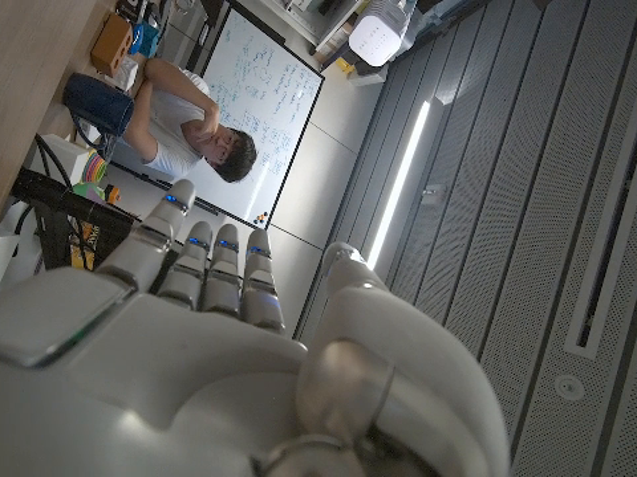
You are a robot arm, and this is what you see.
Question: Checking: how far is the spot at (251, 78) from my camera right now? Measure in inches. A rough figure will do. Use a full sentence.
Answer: Along the camera's viewing axis, the spot at (251, 78) is 80 in out.

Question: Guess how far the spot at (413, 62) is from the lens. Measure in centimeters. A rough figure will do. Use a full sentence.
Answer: Along the camera's viewing axis, the spot at (413, 62) is 269 cm out.

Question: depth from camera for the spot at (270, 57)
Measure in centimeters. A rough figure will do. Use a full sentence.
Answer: The distance between the lens and the spot at (270, 57) is 208 cm.

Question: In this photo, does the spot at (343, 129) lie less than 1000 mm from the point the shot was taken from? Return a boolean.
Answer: False

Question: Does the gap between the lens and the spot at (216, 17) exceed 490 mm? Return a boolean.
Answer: True

